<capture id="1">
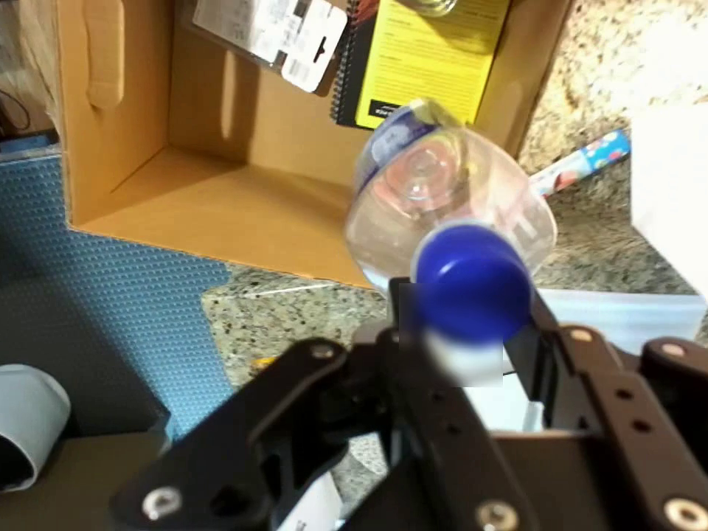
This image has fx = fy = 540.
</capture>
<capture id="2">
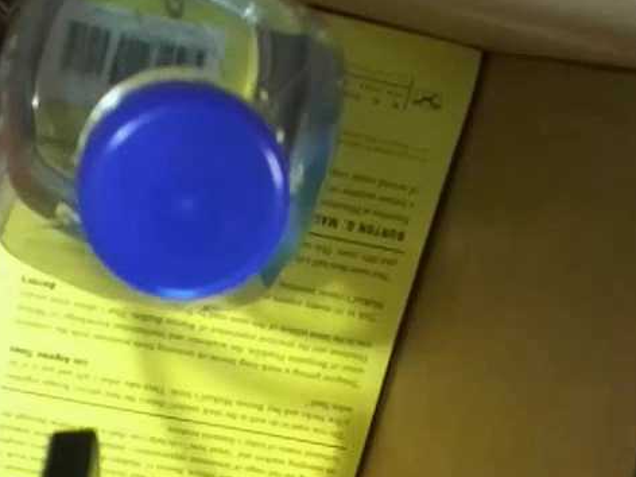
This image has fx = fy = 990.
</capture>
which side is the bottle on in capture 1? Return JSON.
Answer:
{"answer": "right"}
